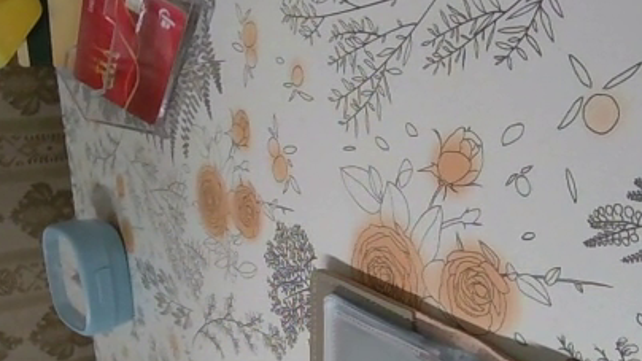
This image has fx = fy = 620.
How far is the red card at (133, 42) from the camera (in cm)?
34.4
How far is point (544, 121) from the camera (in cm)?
15.6
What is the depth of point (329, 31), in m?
0.225
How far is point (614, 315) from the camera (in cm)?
14.8
